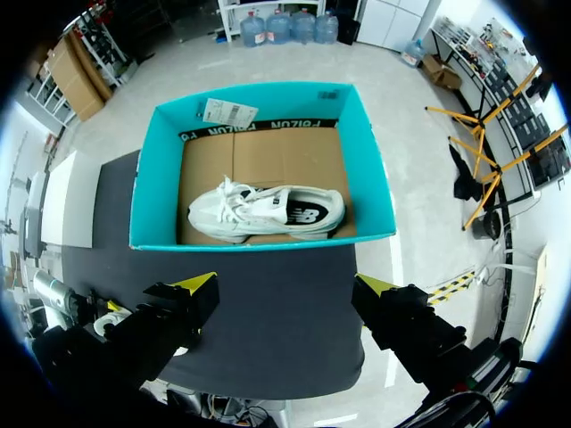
- nearest pick (the spot at pixel <400, 275>, the spot at pixel <207, 349>): the spot at pixel <207, 349>
- nearest pick (the spot at pixel <365, 82>, the spot at pixel <234, 253>): the spot at pixel <234, 253>
- nearest pick (the spot at pixel <300, 366>, the spot at pixel <389, 256>): the spot at pixel <300, 366>
- camera range to the spot at pixel <304, 370>: 31.3 cm
- Distance (the spot at pixel <304, 370>, the spot at pixel <389, 256>): 104.2 cm
